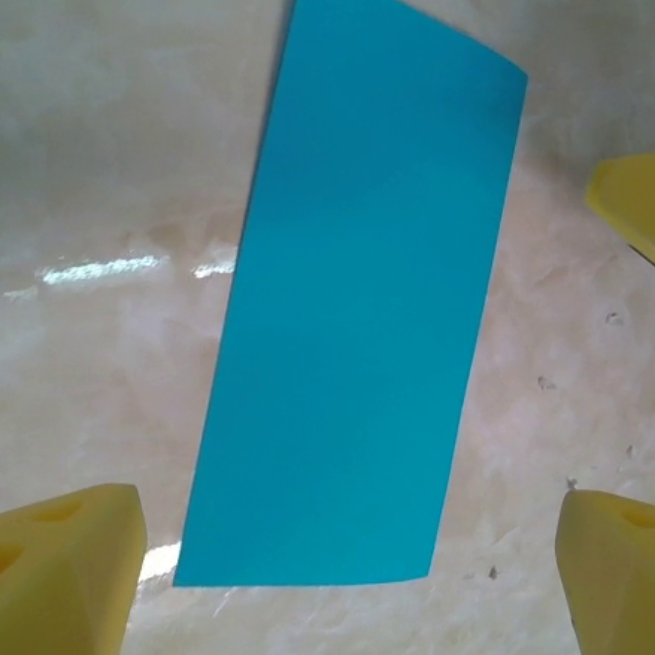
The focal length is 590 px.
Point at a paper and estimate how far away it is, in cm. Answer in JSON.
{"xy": [357, 299], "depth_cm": 19.7}
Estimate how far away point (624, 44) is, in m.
0.264
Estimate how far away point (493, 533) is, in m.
0.244
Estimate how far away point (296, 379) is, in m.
0.188
